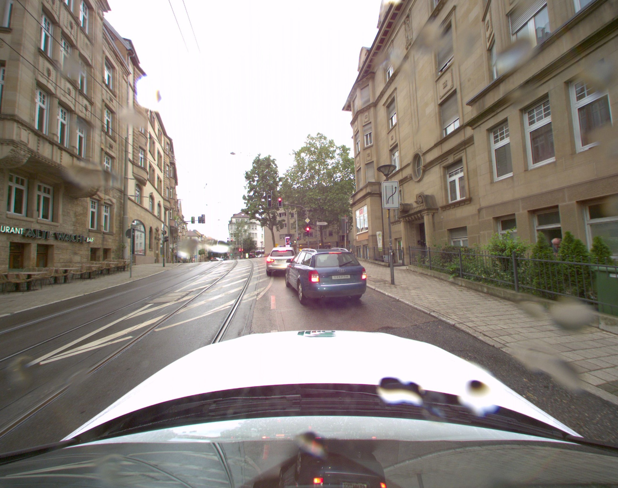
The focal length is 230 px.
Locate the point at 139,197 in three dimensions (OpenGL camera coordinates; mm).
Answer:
(-16982, 4338, -22632)

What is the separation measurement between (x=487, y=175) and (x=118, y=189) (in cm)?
2333

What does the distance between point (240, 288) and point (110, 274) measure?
39.2 ft

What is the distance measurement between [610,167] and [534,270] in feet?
9.86

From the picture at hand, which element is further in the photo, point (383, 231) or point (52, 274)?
point (383, 231)

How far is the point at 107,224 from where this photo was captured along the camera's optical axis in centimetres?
1696

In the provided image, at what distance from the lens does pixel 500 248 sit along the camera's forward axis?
6465mm

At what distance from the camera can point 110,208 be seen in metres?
17.1

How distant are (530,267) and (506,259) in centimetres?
92

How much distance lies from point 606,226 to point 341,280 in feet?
21.3

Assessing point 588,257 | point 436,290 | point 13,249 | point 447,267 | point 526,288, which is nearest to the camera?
point 588,257

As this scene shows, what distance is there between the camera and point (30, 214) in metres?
10.7

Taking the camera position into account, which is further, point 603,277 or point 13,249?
point 13,249

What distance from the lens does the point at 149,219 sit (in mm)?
25195

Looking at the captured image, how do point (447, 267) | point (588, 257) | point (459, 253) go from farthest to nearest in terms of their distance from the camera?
point (447, 267), point (459, 253), point (588, 257)

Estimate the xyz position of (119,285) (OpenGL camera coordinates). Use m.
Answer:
(-9.49, -2.06, -11.32)

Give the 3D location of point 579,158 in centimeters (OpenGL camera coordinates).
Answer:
(673, 209, -585)

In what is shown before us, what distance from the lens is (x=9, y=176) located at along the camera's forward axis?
965cm

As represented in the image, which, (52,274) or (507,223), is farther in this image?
(52,274)

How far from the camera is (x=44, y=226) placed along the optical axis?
37.2ft

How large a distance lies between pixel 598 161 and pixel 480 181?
315 cm

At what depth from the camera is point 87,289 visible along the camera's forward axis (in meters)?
9.94

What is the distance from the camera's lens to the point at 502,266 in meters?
6.45
